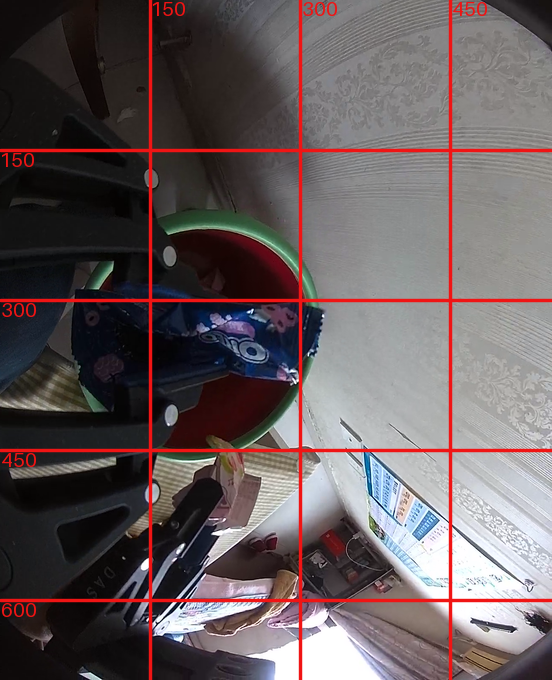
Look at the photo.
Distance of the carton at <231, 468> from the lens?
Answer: 0.153 m
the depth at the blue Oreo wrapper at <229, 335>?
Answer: 0.108 m
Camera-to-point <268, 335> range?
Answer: 0.108 m
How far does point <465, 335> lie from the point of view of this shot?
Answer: 0.203 m
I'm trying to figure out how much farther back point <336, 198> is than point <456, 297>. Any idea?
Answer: 0.070 m
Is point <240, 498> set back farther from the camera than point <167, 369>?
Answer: yep
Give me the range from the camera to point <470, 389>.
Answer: 0.224 m
